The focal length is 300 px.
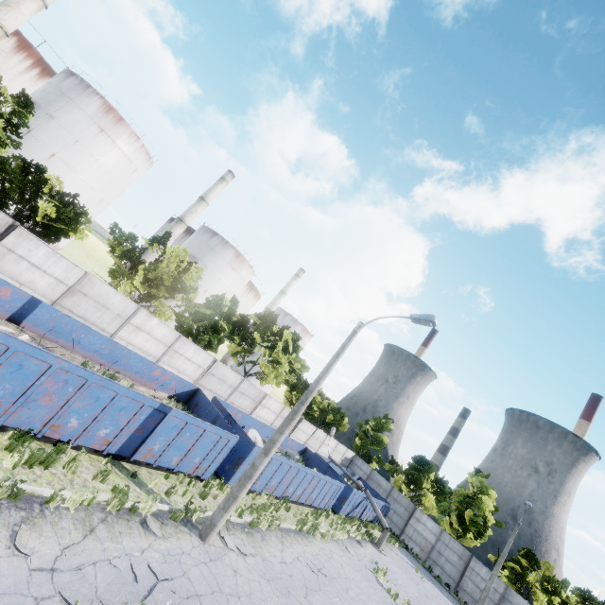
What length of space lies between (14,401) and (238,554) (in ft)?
27.5

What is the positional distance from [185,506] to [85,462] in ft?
11.3

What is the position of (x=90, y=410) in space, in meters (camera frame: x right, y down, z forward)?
(-6.25, 3.19, 8.91)

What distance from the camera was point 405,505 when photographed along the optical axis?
32.9 m

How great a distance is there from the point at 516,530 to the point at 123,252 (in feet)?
130

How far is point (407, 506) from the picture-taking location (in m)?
32.7

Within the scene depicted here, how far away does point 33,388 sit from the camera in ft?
25.6

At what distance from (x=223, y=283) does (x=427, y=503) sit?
140 feet

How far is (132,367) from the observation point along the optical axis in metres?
13.6

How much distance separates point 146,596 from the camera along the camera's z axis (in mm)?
6629

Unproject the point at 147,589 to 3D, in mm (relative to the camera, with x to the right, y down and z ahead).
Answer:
(-3481, 6461, 6812)

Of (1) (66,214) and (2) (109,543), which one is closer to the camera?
(2) (109,543)

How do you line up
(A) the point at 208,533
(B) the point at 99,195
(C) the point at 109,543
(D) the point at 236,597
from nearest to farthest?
1. (C) the point at 109,543
2. (D) the point at 236,597
3. (A) the point at 208,533
4. (B) the point at 99,195

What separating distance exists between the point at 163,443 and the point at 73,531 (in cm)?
412

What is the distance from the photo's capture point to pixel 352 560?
56.7ft

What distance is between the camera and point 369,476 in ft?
118

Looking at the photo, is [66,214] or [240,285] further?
[240,285]

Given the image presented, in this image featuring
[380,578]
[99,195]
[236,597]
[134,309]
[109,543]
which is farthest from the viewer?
[99,195]

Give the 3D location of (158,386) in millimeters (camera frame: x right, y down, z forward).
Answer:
(-7022, 4075, 14734)

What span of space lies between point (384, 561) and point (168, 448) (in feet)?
64.4

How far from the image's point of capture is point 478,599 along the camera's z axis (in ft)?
84.7

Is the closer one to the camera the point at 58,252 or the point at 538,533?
the point at 58,252

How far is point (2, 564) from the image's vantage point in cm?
532
